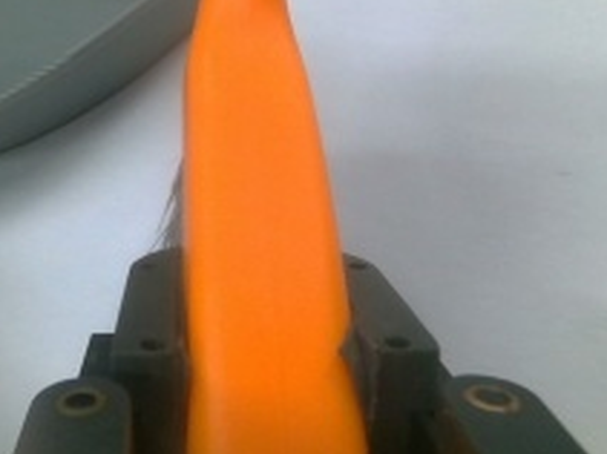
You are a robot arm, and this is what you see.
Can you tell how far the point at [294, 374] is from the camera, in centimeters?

Approximately 7.6 cm.

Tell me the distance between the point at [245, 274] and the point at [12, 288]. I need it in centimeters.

~12.4 cm

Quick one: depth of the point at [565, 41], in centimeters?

About 17.4 cm from the camera.

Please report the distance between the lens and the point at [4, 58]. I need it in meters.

Its depth is about 0.246 m.

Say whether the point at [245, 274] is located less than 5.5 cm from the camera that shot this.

No

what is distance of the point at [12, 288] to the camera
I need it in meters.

I'd say 0.176 m.

